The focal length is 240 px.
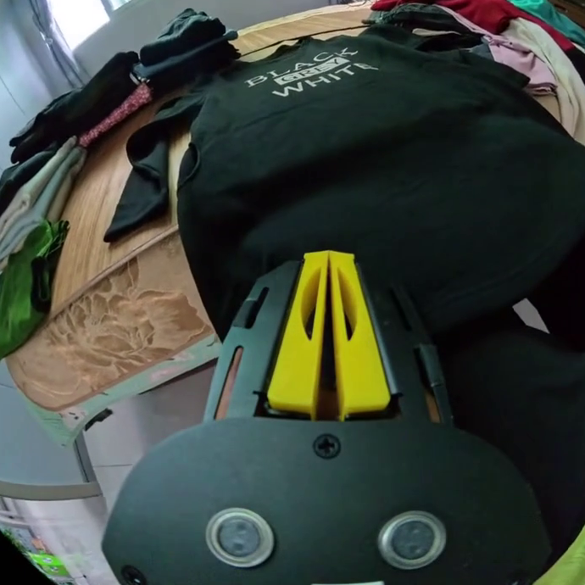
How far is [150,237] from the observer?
33.3 centimetres

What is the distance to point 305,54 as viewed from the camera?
50.3 cm

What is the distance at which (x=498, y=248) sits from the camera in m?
0.191

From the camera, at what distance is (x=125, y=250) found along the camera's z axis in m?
0.342

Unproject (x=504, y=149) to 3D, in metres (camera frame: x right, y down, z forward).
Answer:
(0.310, -0.206, 0.219)

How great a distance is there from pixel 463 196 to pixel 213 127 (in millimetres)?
448

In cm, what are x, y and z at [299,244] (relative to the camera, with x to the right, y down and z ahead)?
(0.7, -5.3, 26.1)

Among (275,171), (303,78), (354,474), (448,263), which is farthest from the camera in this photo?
(303,78)

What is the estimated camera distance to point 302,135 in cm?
32.2

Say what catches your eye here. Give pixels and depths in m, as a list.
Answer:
- black long-sleeve [391, 160]: 0.270 m
- bed [120, 320]: 0.371 m

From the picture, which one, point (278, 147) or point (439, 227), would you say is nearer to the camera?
point (439, 227)

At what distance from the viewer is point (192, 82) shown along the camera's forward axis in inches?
25.88

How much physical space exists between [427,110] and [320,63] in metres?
0.395

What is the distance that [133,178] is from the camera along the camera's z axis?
16.58 inches

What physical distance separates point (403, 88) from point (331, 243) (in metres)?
0.382

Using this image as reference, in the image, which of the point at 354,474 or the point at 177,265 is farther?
the point at 177,265

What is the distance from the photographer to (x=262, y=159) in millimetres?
316

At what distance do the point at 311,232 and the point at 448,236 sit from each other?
0.155 m
